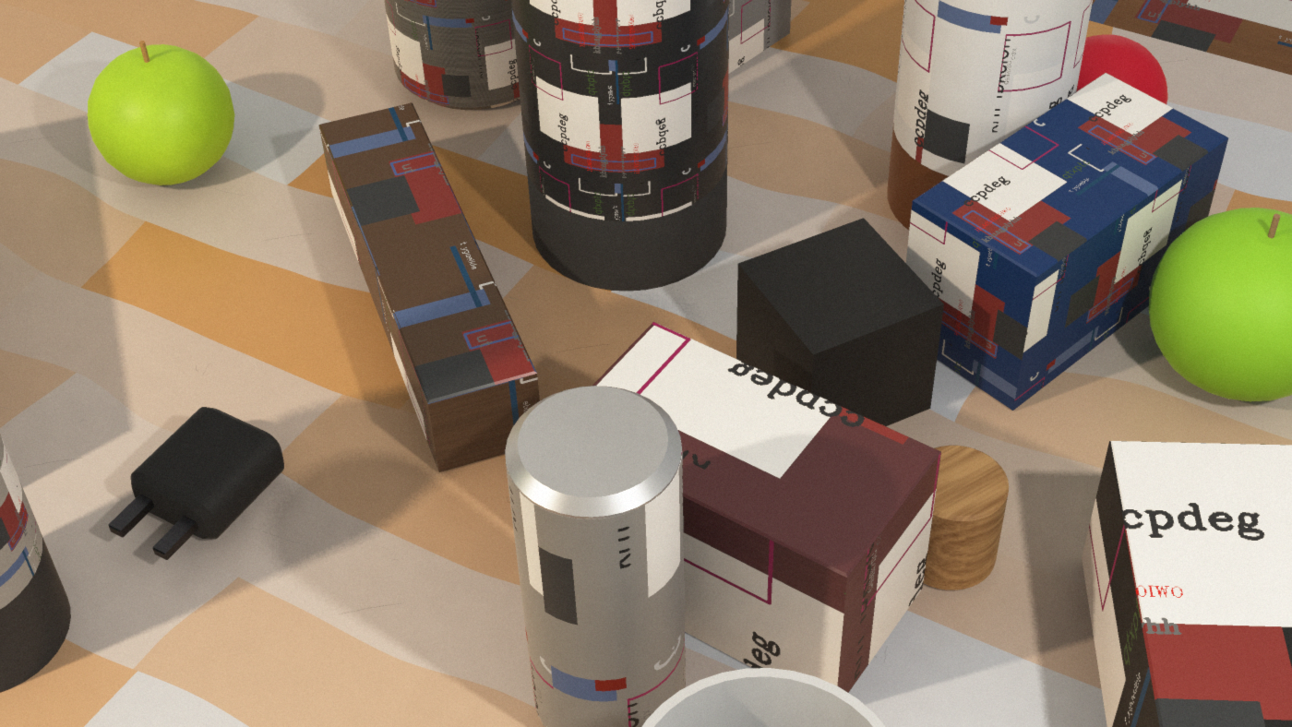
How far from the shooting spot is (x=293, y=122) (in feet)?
2.84

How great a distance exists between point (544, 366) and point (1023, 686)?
9.41 inches

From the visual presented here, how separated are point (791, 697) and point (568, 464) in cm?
9.3

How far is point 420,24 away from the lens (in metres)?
0.83

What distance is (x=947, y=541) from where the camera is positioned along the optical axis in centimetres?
63.4

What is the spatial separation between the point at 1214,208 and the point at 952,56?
0.17m

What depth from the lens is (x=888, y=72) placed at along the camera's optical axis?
882mm

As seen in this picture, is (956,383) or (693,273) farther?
(693,273)

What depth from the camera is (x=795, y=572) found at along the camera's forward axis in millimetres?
580

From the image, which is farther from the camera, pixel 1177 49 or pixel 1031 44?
pixel 1177 49

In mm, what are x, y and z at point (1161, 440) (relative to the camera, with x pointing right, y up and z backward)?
(204, -31, -705)

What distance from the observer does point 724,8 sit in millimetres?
707

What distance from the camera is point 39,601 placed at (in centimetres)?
62.6

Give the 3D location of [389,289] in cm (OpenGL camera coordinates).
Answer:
(-10.3, 3.0, -71.8)

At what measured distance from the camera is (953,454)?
0.65 meters

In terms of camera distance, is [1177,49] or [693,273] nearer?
[693,273]

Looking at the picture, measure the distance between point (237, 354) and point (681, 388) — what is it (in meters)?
0.23
